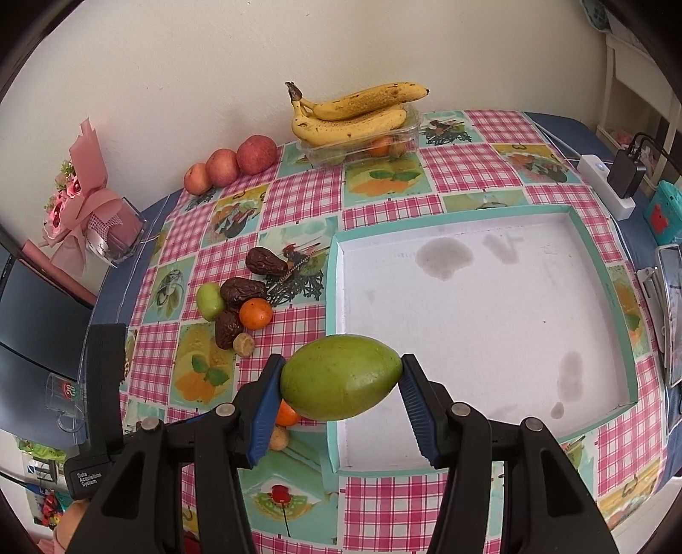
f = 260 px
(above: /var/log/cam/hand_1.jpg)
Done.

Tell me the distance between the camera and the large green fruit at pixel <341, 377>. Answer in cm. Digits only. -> 9.5
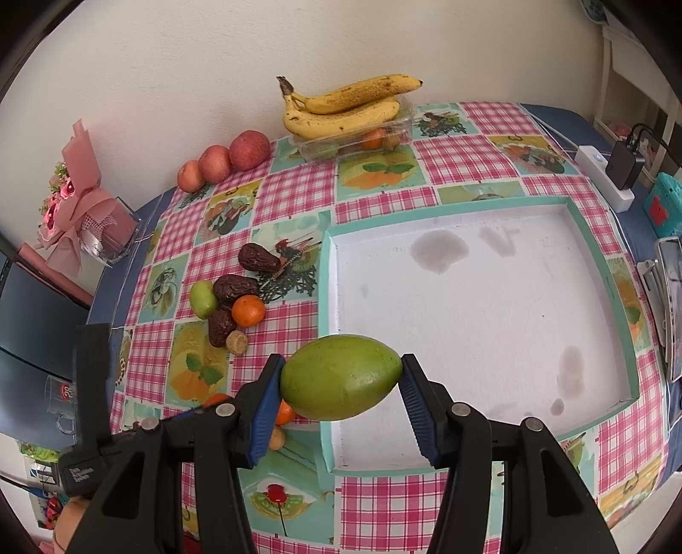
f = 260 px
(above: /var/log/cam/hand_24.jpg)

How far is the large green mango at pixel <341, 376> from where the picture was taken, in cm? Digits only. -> 9.4
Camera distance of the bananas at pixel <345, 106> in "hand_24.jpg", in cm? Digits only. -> 31.0
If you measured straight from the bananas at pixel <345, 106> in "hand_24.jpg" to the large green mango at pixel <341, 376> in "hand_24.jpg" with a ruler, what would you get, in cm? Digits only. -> 37.2
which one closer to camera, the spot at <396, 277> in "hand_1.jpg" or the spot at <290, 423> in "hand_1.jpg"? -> spot at <290, 423> in "hand_1.jpg"
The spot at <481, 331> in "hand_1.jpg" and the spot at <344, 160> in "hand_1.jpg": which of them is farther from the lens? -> spot at <344, 160> in "hand_1.jpg"
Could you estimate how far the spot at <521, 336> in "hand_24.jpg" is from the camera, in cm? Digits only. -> 18.5
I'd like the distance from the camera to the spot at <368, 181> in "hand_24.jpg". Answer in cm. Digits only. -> 30.9
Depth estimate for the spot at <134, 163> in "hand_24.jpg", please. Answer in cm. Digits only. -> 44.8
